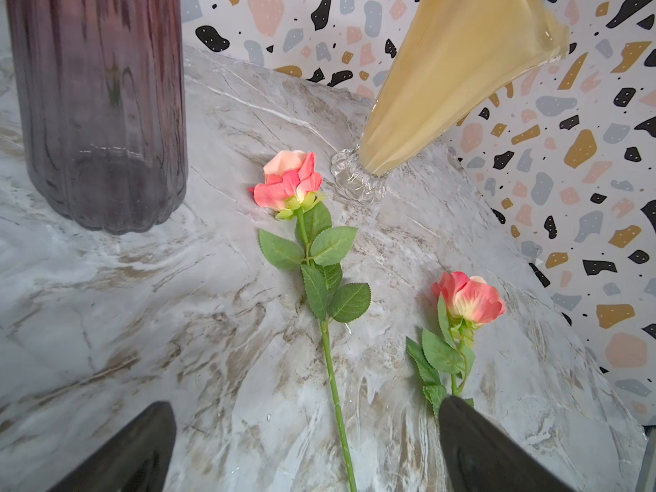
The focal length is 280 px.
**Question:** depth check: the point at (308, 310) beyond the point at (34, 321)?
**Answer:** yes

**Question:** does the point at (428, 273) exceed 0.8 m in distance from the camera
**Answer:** no

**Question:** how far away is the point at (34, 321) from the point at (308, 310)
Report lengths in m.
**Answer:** 0.196 m

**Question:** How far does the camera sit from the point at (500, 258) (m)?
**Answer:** 0.532 m

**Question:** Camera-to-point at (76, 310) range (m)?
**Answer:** 0.169 m

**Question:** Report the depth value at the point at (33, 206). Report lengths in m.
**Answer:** 0.185 m

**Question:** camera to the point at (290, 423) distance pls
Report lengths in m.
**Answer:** 0.205 m

